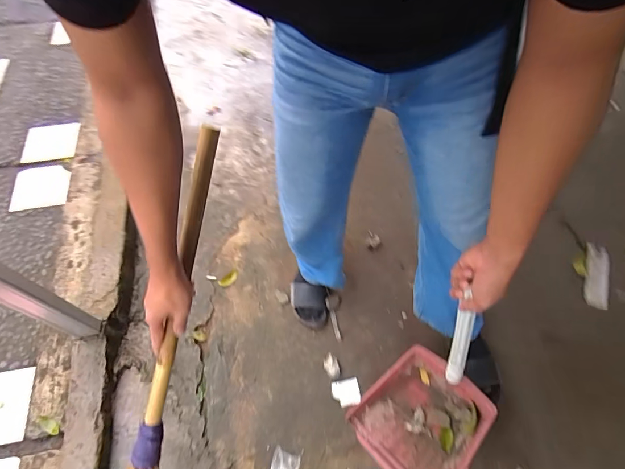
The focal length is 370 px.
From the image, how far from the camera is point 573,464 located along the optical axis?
962 millimetres

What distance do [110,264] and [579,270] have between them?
1553mm

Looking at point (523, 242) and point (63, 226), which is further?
point (63, 226)

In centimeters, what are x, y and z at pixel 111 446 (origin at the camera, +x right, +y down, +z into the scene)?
(-53.8, 56.8, 99.3)

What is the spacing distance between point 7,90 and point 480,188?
212.0 cm

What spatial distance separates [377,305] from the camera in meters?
1.202

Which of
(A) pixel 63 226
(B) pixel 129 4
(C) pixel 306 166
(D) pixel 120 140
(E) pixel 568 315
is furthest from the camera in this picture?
(A) pixel 63 226

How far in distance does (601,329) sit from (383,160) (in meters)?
0.882

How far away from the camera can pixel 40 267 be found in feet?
4.201

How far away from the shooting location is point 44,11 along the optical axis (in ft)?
6.528

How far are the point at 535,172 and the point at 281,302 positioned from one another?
923 mm

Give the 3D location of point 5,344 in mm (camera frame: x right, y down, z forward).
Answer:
(-954, 341, 1152)

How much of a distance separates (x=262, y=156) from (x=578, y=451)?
4.577ft

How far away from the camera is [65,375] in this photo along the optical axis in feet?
3.654

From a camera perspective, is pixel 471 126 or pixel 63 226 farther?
pixel 63 226

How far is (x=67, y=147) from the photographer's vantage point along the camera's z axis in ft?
5.265

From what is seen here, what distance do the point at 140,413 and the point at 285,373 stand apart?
0.418m

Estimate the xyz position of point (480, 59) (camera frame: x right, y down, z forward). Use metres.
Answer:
(0.223, -0.232, 0.491)

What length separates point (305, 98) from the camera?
0.564 metres

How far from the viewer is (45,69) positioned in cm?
177.9

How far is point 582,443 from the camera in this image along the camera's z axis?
987mm

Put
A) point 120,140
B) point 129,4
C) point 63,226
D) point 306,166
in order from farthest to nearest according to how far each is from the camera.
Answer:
point 63,226 > point 306,166 > point 120,140 > point 129,4

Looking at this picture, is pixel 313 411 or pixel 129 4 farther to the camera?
pixel 313 411
